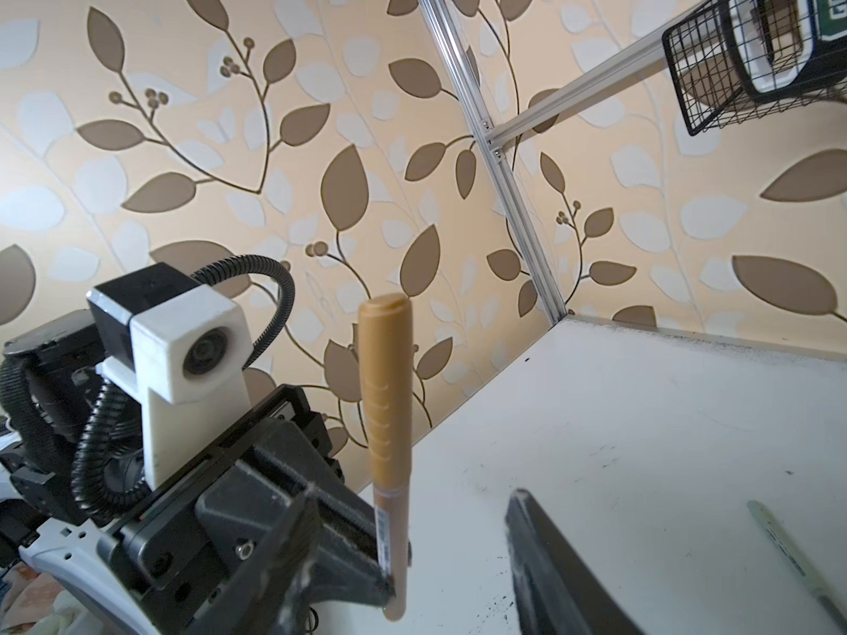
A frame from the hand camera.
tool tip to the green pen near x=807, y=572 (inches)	16.5
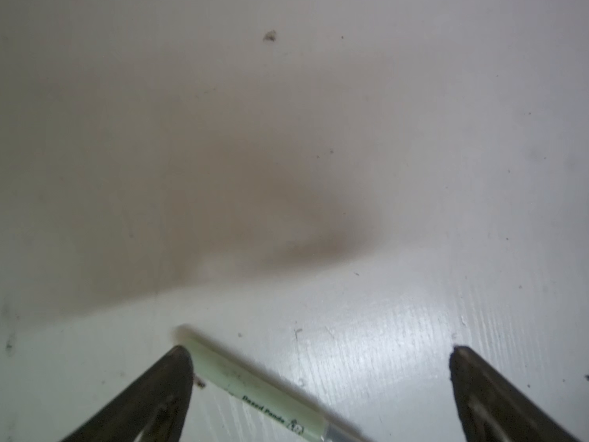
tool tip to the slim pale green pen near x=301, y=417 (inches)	2.7
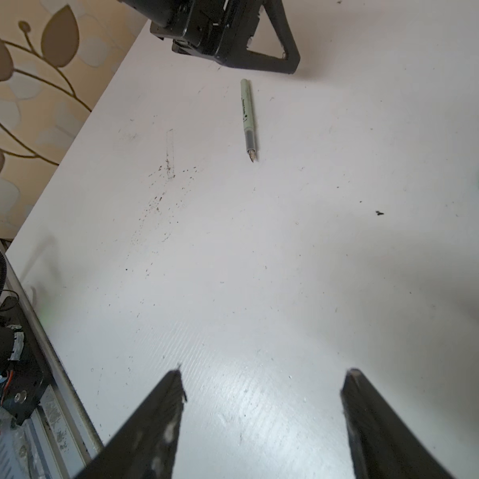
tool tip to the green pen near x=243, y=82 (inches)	13.6
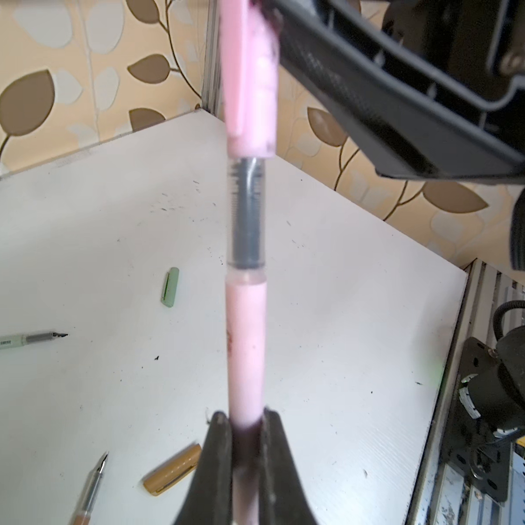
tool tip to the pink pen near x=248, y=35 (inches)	4.0
